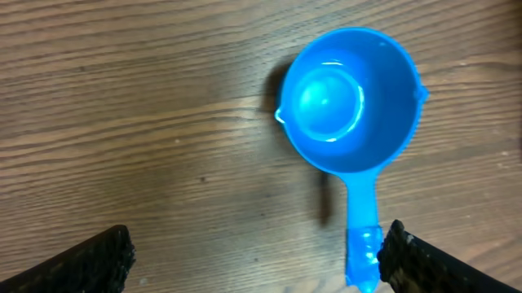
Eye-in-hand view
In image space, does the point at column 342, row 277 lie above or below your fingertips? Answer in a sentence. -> The point at column 342, row 277 appears below the fingertips in the photo.
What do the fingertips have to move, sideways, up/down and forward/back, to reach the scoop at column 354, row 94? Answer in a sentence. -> You'd move 6.9 cm right, 2.1 cm up and 12.4 cm forward.
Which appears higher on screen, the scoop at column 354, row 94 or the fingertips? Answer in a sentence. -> In the image, the scoop at column 354, row 94 appears higher than the fingertips.
